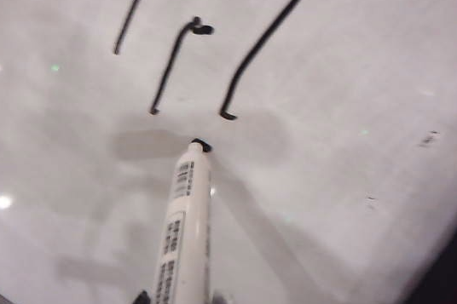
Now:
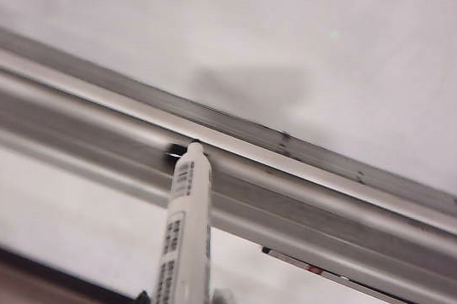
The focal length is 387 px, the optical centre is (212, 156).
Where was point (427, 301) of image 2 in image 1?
out of view
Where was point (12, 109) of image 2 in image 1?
out of view
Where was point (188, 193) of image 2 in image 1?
moved
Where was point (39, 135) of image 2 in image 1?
out of view
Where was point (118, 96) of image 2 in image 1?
out of view
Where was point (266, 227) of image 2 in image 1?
out of view
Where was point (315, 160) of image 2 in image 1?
out of view
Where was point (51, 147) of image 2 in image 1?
out of view
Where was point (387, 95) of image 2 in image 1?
out of view
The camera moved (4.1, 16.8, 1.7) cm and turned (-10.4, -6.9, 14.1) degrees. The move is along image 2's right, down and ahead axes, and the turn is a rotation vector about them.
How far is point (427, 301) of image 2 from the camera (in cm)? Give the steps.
Match in image 1: out of view, so can't triangulate
Depth by eye: about 25.7 cm
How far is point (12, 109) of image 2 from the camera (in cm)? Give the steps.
Match in image 1: out of view, so can't triangulate
Depth by eye: about 29.7 cm
